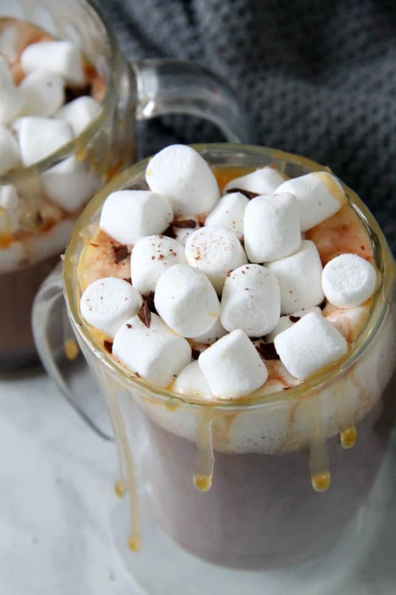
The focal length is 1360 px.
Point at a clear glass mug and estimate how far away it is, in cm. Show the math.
Position in the image: (249, 430)
Edge pixels: (84, 211), (331, 543)
Span in the image = √((331 - 84)² + (543 - 211)²) = 414 px
True span ≈ 11.6 cm
Depth = focal length × true span / span in the image = 1360 × 11.6 / 414 = 38.1 cm
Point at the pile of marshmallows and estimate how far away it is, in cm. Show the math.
Position in the image: (222, 277)
Edge pixels: (95, 281), (375, 281)
Span in the image = 375 - 95 = 280 px
True span ≈ 7.4 cm
Depth = focal length × true span / span in the image = 1360 × 7.4 / 280 = 35.9 cm
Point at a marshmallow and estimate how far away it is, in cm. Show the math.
Position in the image: (152, 350)
Edge pixels: (117, 332), (184, 367)
Span in the image = √((184 - 117)² + (367 - 332)²) = 76 px
True span ≈ 1.9 cm
Depth = focal length × true span / span in the image = 1360 × 1.9 / 76 = 34.0 cm
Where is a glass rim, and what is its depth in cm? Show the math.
Position in the image: (257, 399)
Edge pixels: (64, 281), (386, 301)
Span in the image = √((386 - 64)² + (301 - 281)²) = 323 px
True span ≈ 8.6 cm
Depth = focal length × true span / span in the image = 1360 × 8.6 / 323 = 36.2 cm
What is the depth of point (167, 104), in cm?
47.3
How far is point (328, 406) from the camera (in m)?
0.361
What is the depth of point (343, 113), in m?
0.499
